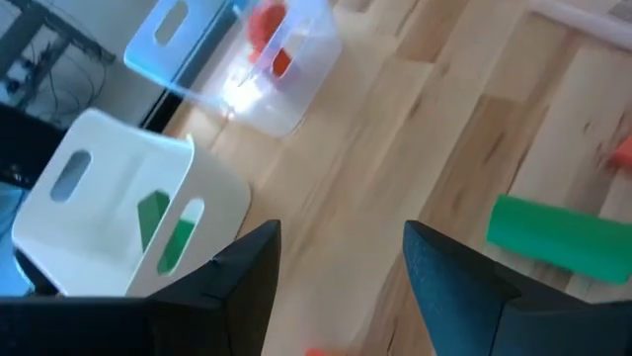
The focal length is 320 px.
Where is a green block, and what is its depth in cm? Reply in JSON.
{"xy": [559, 232], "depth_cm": 16.1}
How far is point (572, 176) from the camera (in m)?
0.189
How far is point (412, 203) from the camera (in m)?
0.225
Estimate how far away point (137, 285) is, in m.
0.206
